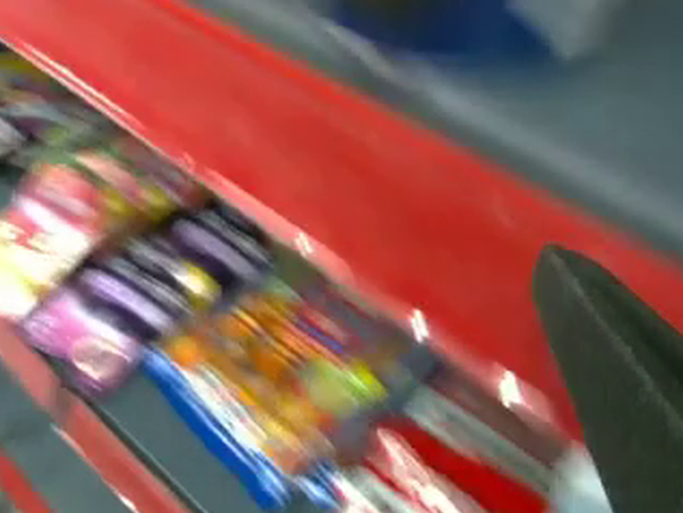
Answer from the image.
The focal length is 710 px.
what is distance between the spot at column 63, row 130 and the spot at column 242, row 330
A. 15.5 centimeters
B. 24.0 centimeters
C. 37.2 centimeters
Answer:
C
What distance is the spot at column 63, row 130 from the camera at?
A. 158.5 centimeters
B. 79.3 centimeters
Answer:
B
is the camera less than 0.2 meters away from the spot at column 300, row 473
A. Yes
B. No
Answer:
B
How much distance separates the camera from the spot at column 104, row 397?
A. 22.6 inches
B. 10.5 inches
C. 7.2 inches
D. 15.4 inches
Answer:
A
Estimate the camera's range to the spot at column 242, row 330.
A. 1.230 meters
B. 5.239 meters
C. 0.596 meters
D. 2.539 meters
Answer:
C
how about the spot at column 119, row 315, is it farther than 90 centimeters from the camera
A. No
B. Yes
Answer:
A
